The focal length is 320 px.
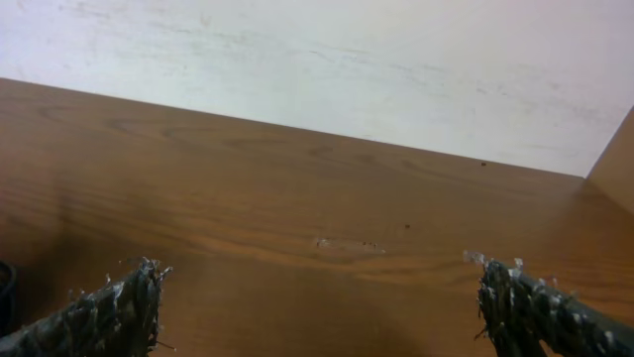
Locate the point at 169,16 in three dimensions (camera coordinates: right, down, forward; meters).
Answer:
(-0.236, -0.263, 0.522)

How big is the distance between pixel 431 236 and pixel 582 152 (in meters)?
0.433

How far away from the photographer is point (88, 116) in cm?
51.6

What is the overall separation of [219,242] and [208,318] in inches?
3.44

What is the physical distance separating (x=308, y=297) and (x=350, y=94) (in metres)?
0.383

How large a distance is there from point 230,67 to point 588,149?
676 mm

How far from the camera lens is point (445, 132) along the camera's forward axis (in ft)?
1.952

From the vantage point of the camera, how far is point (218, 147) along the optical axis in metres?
0.497

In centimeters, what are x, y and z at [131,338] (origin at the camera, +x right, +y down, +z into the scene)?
(-4.9, 4.3, 8.5)

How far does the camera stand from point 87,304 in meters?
0.073

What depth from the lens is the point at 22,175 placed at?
0.368 meters

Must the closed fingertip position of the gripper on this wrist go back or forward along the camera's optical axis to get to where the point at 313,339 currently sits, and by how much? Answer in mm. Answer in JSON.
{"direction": "forward", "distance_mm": 163}

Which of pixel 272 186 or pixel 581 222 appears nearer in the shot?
pixel 272 186

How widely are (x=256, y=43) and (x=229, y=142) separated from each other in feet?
0.568

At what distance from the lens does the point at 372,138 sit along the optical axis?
1.991ft

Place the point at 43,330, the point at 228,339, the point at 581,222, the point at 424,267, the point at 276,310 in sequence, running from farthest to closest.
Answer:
the point at 581,222, the point at 424,267, the point at 276,310, the point at 228,339, the point at 43,330

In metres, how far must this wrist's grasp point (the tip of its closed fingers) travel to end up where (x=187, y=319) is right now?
0.205

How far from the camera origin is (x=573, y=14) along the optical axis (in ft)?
1.624

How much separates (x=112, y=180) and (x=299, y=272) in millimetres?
256

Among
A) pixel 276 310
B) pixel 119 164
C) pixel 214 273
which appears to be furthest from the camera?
pixel 119 164

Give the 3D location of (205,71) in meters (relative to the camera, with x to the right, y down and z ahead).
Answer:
(-0.190, -0.184, 0.562)

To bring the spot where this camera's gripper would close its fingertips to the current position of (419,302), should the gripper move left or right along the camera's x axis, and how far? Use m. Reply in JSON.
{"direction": "right", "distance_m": 0.101}

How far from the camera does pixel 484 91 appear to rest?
21.90 inches

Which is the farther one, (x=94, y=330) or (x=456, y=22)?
(x=456, y=22)

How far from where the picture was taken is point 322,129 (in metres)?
0.602

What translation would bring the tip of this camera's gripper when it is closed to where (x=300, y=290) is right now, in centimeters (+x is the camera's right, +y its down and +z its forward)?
(-1.2, 6.9, 20.2)

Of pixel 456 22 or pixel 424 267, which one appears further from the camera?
pixel 456 22
